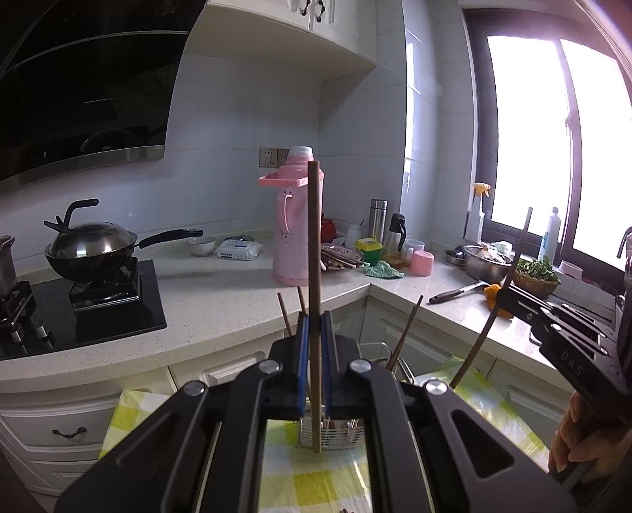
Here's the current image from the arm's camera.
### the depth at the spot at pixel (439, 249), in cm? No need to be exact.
Depth: 108 centimetres.

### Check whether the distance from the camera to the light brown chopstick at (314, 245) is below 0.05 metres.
no

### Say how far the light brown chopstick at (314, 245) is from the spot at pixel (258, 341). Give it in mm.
Best guess: 489 millimetres.

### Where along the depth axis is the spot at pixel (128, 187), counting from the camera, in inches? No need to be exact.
About 27 inches from the camera.

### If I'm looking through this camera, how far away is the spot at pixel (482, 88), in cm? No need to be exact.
That's 78 centimetres.

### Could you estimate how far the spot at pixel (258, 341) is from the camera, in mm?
About 540 millimetres.

